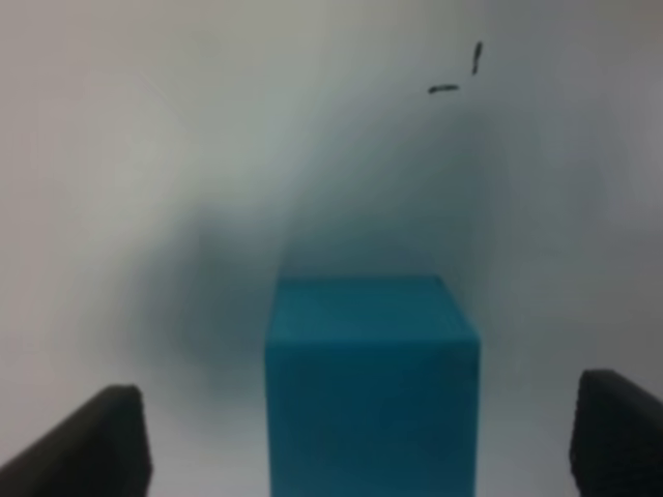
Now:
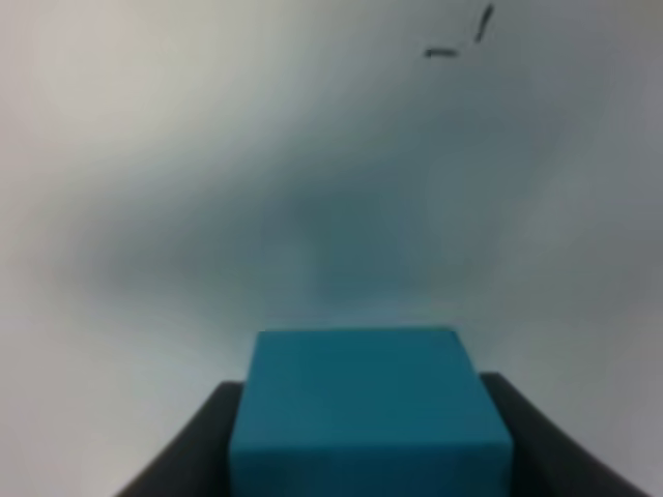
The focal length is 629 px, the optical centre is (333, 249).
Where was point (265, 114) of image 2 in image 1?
[305, 163]
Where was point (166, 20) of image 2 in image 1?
[210, 92]
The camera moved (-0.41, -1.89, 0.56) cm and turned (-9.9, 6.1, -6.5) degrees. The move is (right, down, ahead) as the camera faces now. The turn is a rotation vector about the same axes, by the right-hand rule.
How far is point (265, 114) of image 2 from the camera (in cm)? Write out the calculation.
Match in image 1: (305, 163)
Lens distortion: small
Corrected for the turn = (305, 163) rotated by (9.9, -6.1, 6.5) degrees = (252, 40)
Shift in y = 40 - 114 = -74 px
Pixels from centre = 40 - 249 = -209 px
Depth = (focal length × move down - pixels from centre × move ahead) / shift = (629 × (-1.89) - (-209) × 0.56) / (-74) = (-1188.81 - (-117.04)) / (-74) = -1071.77 / (-74) = 14.5 cm
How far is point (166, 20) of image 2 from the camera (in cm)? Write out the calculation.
Match in image 1: (210, 92)
Lens distortion: small
Corrected for the turn = (210, 92) rotated by (9.9, -6.1, 6.5) degrees = (155, -54)
Shift in y = -54 - 20 = -74 px
Pixels from centre = -54 - 249 = -303 px
Depth = (focal length × move down - pixels from centre × move ahead) / shift = (629 × (-1.89) - (-303) × 0.56) / (-74) = (-1188.81 - (-169.68)) / (-74) = -1019.13 / (-74) = 13.8 cm
